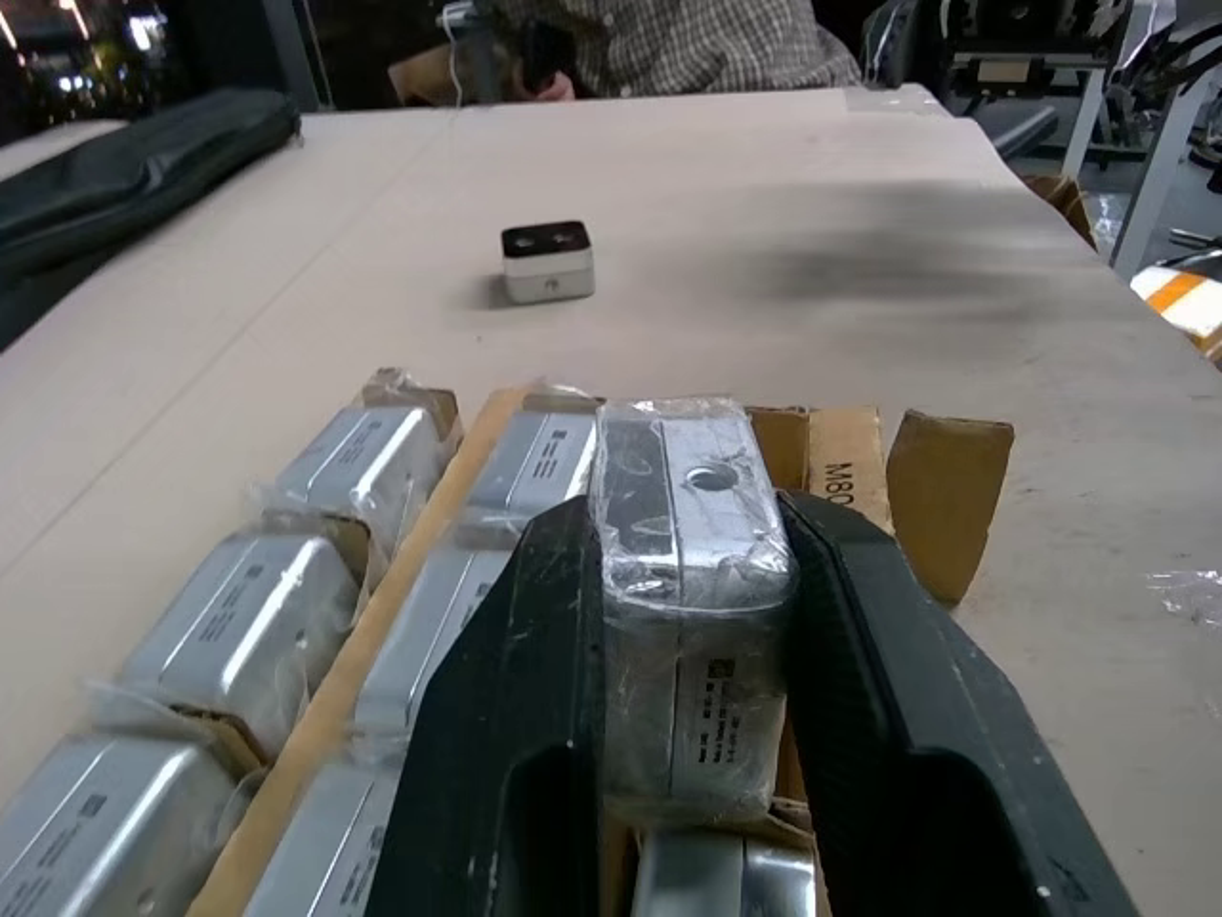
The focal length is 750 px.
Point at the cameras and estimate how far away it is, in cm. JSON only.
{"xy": [686, 575], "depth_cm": 8.0}
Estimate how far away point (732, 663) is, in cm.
8.2
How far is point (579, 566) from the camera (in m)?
0.079
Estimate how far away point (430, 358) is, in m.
0.311
